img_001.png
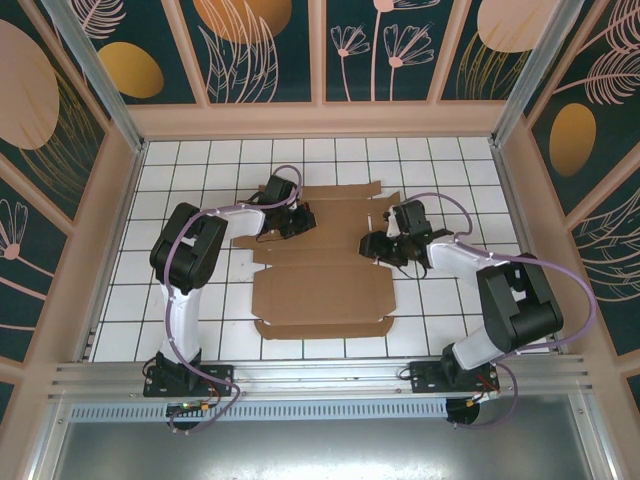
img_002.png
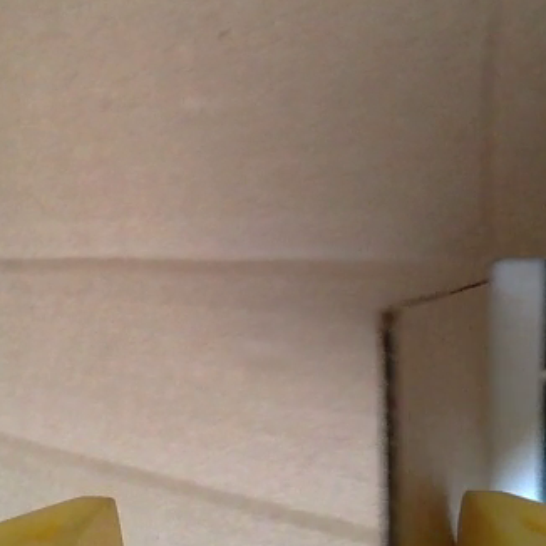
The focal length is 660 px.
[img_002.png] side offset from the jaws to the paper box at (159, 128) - 2.8 cm left
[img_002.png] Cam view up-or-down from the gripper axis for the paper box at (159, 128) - Up
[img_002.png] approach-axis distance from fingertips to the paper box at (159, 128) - 8.3 cm
